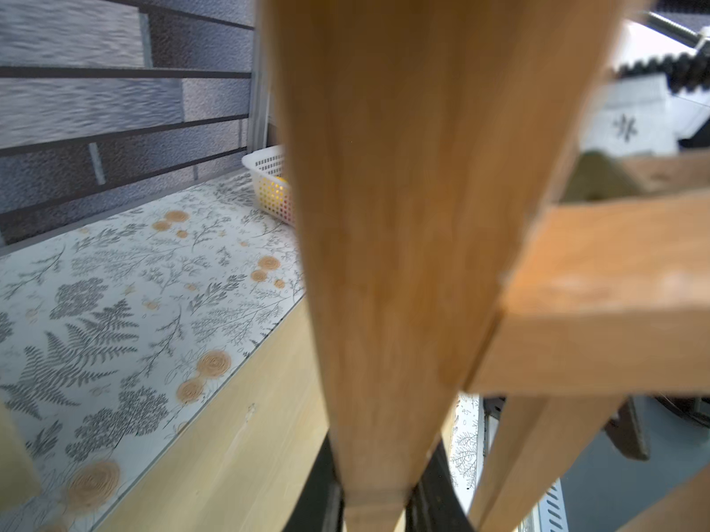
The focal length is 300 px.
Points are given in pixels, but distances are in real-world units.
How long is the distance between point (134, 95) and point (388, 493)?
0.708m

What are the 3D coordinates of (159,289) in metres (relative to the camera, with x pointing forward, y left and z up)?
(0.473, 0.295, -0.033)

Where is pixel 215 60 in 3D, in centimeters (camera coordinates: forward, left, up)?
(66.5, 30.0, 42.0)

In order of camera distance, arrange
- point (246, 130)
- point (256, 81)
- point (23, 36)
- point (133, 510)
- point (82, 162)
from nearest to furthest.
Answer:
1. point (133, 510)
2. point (23, 36)
3. point (82, 162)
4. point (256, 81)
5. point (246, 130)

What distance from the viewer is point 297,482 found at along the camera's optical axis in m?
0.333

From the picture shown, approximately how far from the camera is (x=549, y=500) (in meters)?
0.391

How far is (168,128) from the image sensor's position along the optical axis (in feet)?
2.089

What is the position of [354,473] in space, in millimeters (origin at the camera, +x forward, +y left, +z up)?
(66, 0, -42)

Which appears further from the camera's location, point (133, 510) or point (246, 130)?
point (246, 130)

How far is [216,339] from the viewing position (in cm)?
43.8

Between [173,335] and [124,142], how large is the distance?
0.378 meters

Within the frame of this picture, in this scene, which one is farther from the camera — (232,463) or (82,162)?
(82,162)

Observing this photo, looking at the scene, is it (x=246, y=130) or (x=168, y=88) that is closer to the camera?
(x=168, y=88)

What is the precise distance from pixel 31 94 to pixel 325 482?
2.053 ft

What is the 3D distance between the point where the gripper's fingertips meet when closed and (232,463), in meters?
0.310

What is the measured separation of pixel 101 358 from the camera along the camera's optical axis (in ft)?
1.244

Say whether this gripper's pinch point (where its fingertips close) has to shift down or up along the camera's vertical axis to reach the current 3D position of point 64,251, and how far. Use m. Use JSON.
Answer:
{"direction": "up", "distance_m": 0.071}

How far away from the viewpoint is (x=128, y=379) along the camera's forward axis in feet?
1.212

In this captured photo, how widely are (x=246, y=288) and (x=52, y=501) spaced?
0.985ft

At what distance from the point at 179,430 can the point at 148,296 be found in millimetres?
201

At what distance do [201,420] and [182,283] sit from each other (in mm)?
223

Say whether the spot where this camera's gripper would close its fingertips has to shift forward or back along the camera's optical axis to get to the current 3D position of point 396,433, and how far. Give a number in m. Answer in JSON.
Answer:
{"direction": "back", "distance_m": 0.040}

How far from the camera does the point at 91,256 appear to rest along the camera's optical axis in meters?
0.482

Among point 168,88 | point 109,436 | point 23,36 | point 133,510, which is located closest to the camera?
point 133,510

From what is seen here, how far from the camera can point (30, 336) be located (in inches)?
14.80

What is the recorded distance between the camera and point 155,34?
1.767 ft

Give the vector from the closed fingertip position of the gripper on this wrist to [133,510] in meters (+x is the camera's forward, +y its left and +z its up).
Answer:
(0.190, 0.206, -0.158)
